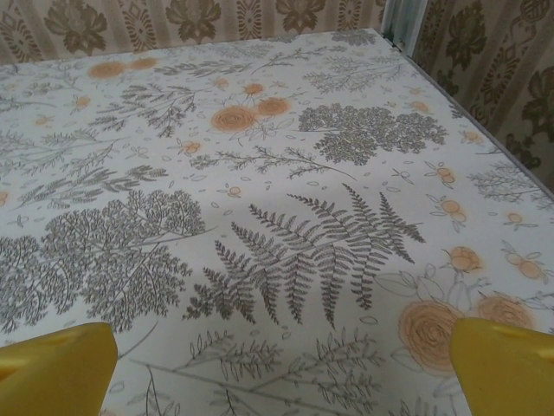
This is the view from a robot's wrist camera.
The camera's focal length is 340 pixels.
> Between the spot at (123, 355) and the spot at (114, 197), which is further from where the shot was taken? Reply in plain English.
When the spot at (114, 197) and the spot at (123, 355) are compared by camera distance, the farther is the spot at (114, 197).
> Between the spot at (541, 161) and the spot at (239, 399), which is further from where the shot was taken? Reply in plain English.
When the spot at (239, 399) and the spot at (541, 161) are compared by camera distance, the farther is the spot at (541, 161).
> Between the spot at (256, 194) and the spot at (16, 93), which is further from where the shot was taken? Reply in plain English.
When the spot at (16, 93) and the spot at (256, 194) are compared by camera distance, the farther is the spot at (16, 93).
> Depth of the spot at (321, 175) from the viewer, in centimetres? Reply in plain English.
The spot at (321, 175) sits 26.3cm from the camera.
